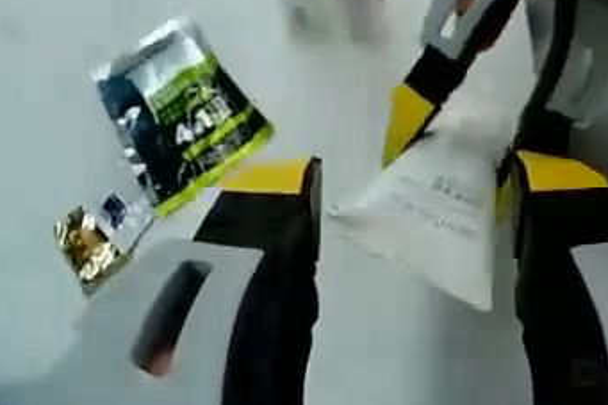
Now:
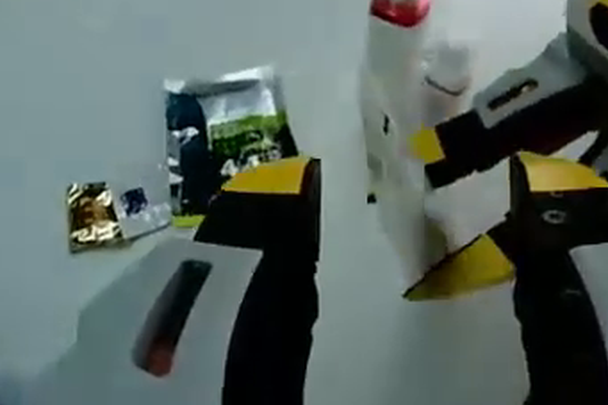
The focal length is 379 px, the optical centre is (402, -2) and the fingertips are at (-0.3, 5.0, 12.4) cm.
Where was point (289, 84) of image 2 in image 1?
[207, 24]
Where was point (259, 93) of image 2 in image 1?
[181, 44]
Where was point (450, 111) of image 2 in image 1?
out of view
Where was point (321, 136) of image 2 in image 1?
[255, 64]
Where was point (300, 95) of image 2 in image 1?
[221, 30]
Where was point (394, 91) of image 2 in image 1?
out of view
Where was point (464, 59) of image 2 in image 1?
out of view
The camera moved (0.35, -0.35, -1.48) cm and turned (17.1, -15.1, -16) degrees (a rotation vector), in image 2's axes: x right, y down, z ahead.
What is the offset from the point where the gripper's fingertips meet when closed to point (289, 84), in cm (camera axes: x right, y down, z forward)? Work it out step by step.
In image 1: (207, 24)
Lens distortion: too large to triangulate
Estimated depth ≈ 35.6 cm
Right of the camera ≈ -11.1 cm
Down from the camera ≈ 8.5 cm
Offset = (right, down, depth) − fingertips = (-11.1, 8.5, 35.6) − (-0.3, 5.0, 12.4) = (-10.8, 3.5, 23.2) cm
Between the fingers? no
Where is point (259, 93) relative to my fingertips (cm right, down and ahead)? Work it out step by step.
In image 1: (181, 44)
Lens distortion: too large to triangulate
Estimated depth ≈ 33.7 cm
Right of the camera ≈ -13.7 cm
Down from the camera ≈ 9.1 cm
Offset = (right, down, depth) − fingertips = (-13.7, 9.1, 33.7) − (-0.3, 5.0, 12.4) = (-13.4, 4.1, 21.3) cm
Between the fingers? no
